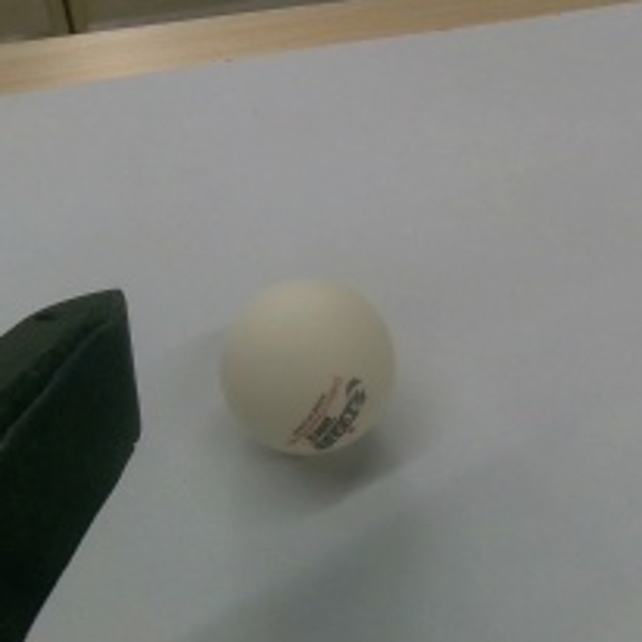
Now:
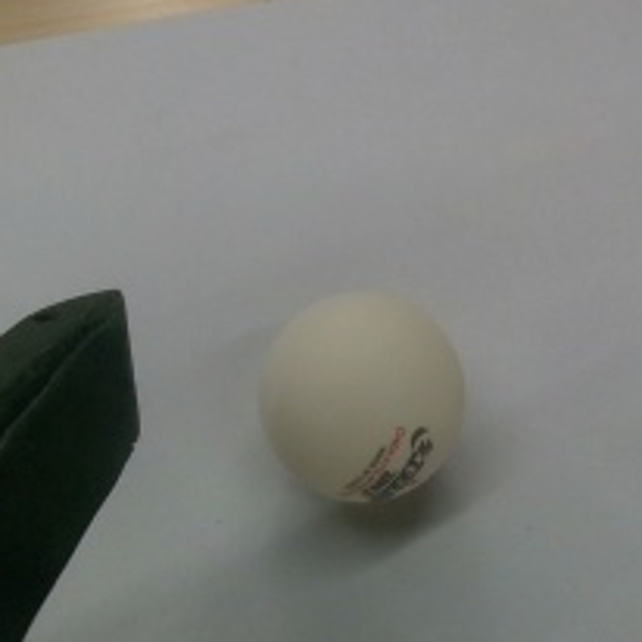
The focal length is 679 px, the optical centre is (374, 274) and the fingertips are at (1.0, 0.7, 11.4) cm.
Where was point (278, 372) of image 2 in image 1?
[234, 346]
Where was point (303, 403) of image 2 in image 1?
[254, 366]
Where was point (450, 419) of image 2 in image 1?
[382, 378]
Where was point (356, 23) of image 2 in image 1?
[310, 78]
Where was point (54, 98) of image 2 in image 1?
[34, 140]
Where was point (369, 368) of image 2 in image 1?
[311, 333]
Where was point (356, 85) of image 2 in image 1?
[311, 129]
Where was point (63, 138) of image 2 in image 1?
[43, 174]
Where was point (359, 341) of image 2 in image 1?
[303, 312]
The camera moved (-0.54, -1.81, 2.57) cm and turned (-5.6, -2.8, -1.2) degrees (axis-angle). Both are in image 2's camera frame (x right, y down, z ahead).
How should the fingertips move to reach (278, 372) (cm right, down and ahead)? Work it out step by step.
Match in image 1: (234, 346)
Lens distortion: small
Without the rotation = (234, 346) rotated by (5.6, 2.8, 1.2) degrees = (268, 276)
Disparity in y = 276 - 372 = -96 px
Pixels from centre = 276 - 274 = 2 px
Depth = (focal length * move down - pixels from centre * move ahead) / disparity = (679 * (-1.81) - 2 * 2.57) / (-96) = (-1228.99 - 5.14) / (-96) = -1234.13 / (-96) = 12.9 cm
Right of the camera = (x - centre x) * depth / focal length = (278 - 374) * 12.9 / 679 = -1.8 cm
Down from the camera = (y - centre y) * depth / focal length = (372 - 274) * 12.9 / 679 = 1.9 cm
From the fingertips = (right, down, depth) - fingertips = (-1.8, 1.9, 12.9) - (1.0, 0.7, 11.4) = (-2.8, 1.2, 1.5) cm
Between the fingers? maybe
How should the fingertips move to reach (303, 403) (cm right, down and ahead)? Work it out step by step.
Match in image 1: (254, 366)
Lens distortion: small
Without the rotation = (254, 366) rotated by (5.6, 2.8, 1.2) degrees = (288, 297)
Disparity in y = 297 - 403 = -106 px
Pixels from centre = 297 - 274 = 23 px
Depth = (focal length * move down - pixels from centre * move ahead) / disparity = (679 * (-1.81) - 23 * 2.57) / (-106) = (-1228.99 - 59.11) / (-106) = -1288.1 / (-106) = 12.2 cm
Right of the camera = (x - centre x) * depth / focal length = (303 - 374) * 12.2 / 679 = -1.3 cm
Down from the camera = (y - centre y) * depth / focal length = (403 - 274) * 12.2 / 679 = 2.3 cm
From the fingertips = (right, down, depth) - fingertips = (-1.3, 2.3, 12.2) - (1.0, 0.7, 11.4) = (-2.3, 1.6, 0.8) cm
Between the fingers? maybe
